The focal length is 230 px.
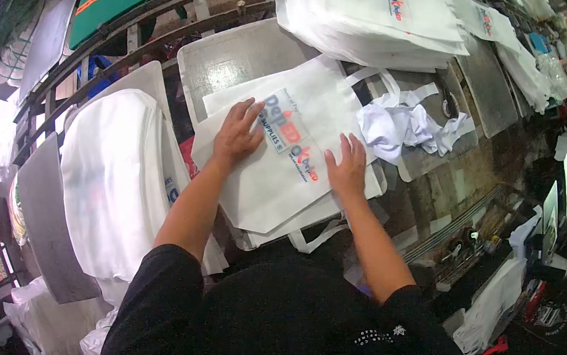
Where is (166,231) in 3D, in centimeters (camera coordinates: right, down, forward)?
(-16.5, 7.4, 28.4)

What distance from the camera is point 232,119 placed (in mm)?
452

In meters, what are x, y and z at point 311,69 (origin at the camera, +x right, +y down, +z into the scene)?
(0.063, -0.261, 0.507)

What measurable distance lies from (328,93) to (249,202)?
31.6cm

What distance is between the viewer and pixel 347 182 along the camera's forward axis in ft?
1.45

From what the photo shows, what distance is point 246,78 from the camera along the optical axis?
512mm

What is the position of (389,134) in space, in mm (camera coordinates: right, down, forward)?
(250, -104, 493)

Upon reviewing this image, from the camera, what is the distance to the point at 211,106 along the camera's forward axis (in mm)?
497

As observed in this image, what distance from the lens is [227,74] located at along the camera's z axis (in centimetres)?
50.6

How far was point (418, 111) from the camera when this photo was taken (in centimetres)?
53.2

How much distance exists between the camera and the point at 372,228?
1.293 feet

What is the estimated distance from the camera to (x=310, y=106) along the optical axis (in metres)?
0.52

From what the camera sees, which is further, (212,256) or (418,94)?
(418,94)

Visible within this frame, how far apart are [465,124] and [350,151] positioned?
49.9 centimetres

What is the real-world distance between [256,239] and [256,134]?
0.24m

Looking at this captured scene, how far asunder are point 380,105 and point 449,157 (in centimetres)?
29.7

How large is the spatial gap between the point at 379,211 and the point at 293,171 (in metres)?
1.04

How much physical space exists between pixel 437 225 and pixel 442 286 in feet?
1.77

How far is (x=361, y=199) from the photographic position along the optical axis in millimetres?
435

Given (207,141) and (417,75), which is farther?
(417,75)
